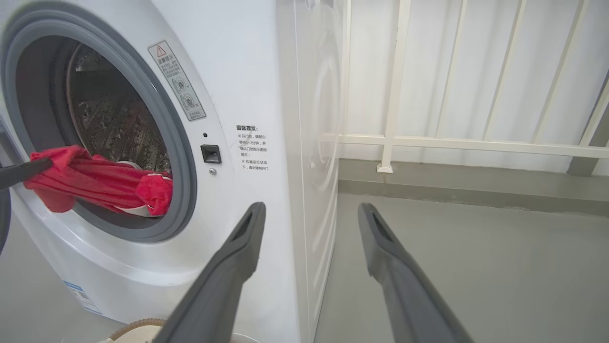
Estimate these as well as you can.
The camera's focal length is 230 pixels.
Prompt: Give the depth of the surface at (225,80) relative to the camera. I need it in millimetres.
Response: Approx. 212 millimetres.

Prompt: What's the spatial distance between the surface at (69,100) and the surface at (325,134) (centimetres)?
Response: Approx. 47.2 centimetres.

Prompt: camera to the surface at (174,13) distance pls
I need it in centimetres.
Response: Approx. 19.6 centimetres.

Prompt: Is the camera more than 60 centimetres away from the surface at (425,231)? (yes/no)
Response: Yes.

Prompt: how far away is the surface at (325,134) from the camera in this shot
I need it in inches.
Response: Approx. 17.0 inches.

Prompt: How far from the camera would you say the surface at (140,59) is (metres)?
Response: Approx. 0.247 metres.

